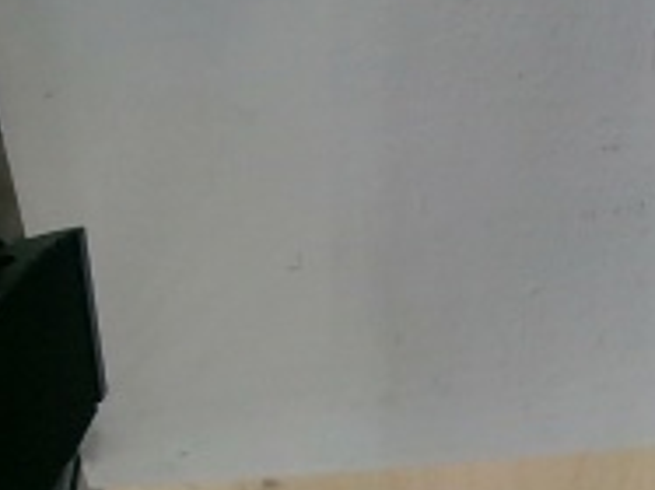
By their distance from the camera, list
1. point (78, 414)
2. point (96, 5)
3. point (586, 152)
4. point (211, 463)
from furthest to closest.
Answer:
point (211, 463), point (586, 152), point (96, 5), point (78, 414)

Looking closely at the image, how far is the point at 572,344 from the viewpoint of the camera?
31.9 centimetres

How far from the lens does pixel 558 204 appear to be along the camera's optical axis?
0.29 metres

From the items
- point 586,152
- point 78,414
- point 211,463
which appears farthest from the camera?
point 211,463

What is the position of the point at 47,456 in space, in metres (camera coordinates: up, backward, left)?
(-0.023, -0.087, 0.031)

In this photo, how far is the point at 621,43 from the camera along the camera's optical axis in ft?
0.88

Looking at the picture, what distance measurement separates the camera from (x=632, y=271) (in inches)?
12.02

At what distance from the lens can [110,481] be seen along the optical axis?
0.34 meters

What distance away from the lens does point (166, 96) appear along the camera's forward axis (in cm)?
27.2

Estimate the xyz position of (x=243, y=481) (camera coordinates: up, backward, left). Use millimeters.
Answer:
(-113, -371, 39)

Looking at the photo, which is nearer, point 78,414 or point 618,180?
point 78,414

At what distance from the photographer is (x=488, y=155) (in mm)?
283

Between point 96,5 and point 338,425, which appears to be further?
point 338,425

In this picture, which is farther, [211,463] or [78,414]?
[211,463]

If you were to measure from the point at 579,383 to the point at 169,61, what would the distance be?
8.45 inches

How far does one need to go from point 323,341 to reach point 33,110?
0.14 meters

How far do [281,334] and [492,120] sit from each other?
120 millimetres

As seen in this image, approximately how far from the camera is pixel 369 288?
30.5 cm

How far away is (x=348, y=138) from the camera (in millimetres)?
279

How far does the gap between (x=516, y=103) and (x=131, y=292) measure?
16.5cm

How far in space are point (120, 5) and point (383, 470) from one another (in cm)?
24.2

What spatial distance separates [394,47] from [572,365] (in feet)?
0.52

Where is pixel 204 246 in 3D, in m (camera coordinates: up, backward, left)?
(0.000, -0.297, 0.047)
